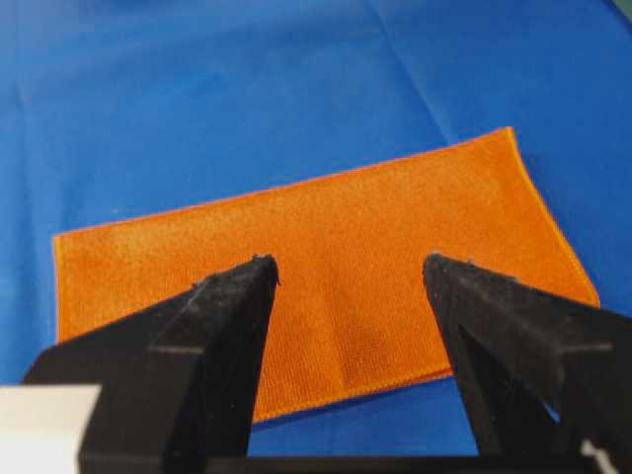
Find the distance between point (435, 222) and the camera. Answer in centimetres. 37.2 cm
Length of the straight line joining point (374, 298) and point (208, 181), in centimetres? 13.5 cm
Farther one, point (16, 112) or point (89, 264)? point (16, 112)
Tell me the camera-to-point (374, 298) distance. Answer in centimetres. 34.4 cm
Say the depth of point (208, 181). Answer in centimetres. 40.5 cm
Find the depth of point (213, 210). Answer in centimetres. 38.5 cm
